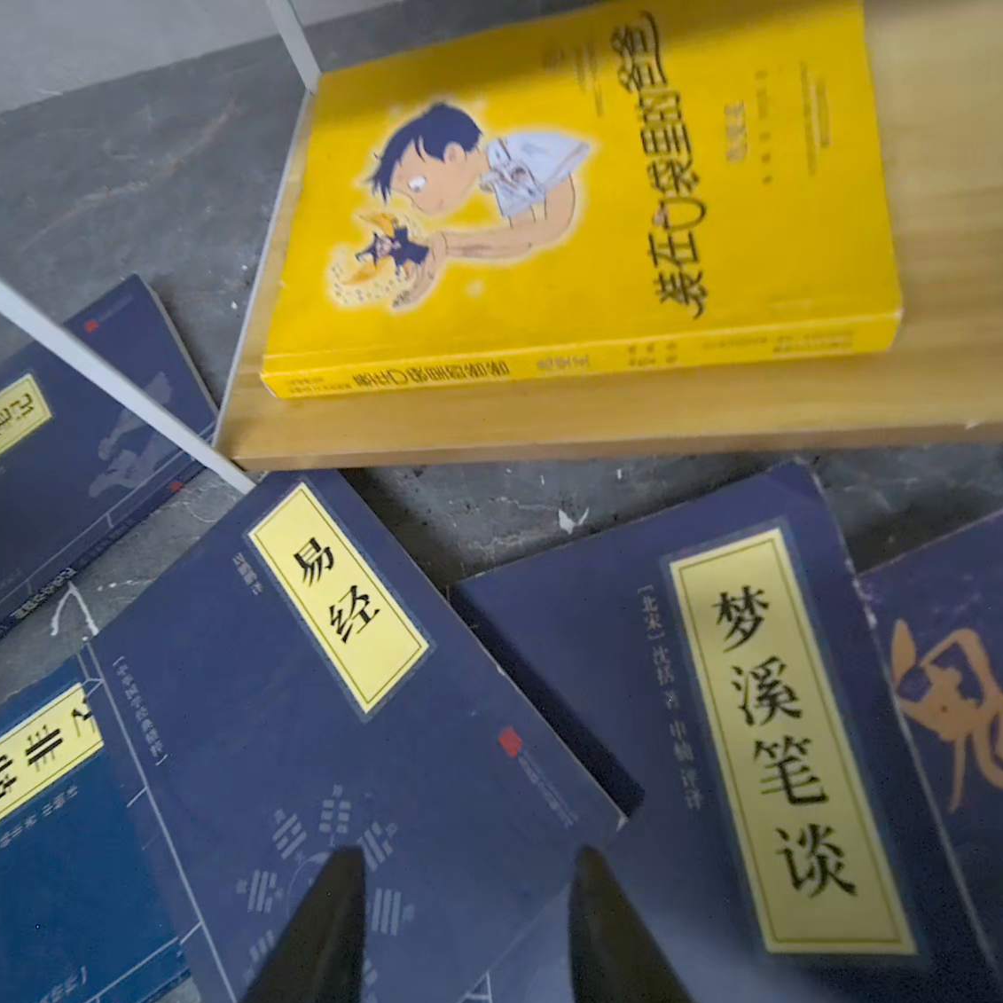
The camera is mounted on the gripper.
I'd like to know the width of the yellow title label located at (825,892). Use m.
About 0.030 m.

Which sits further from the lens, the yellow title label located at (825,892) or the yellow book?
Looks like the yellow book.

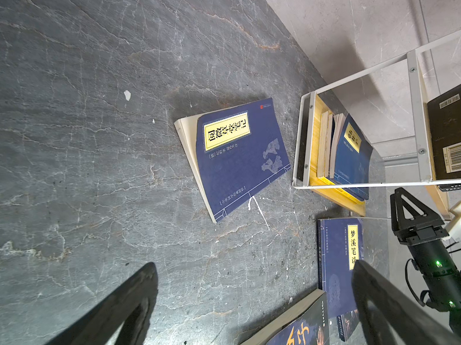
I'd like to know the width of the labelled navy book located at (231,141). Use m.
About 0.128 m.

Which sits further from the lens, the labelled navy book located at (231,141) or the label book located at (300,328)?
Looks like the label book.

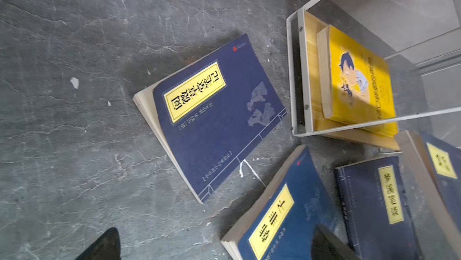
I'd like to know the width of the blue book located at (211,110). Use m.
About 0.127 m.

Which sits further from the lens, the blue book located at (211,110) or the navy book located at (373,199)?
Looks like the navy book.

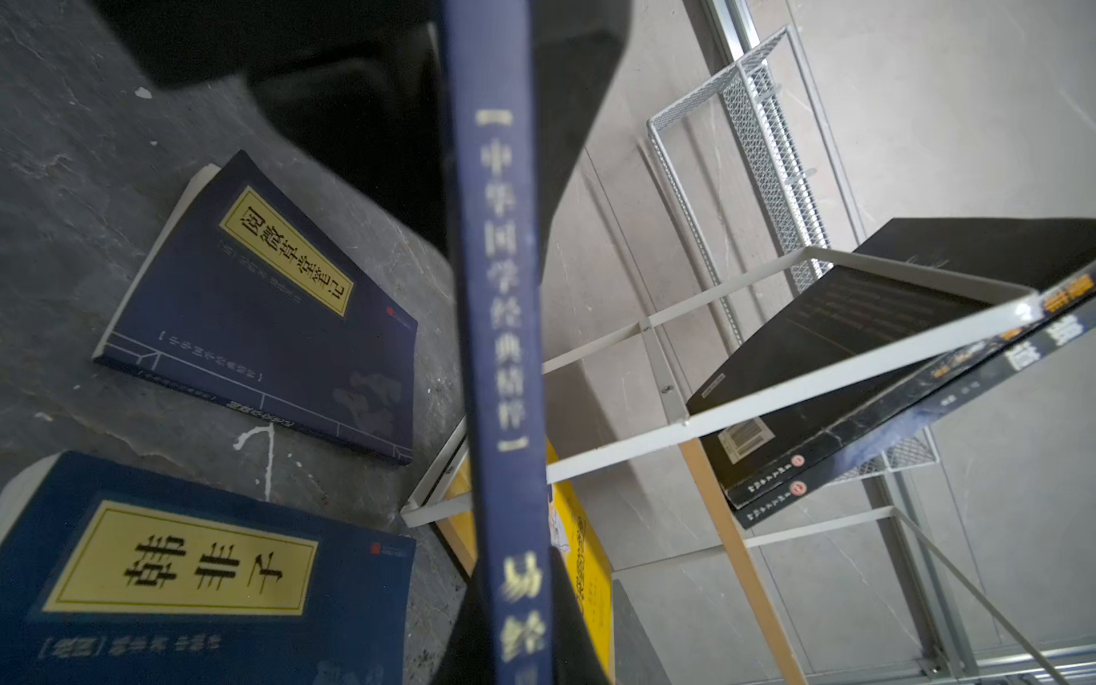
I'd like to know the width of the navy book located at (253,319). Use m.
About 0.130 m.

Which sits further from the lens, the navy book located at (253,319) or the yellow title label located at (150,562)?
Looks like the navy book.

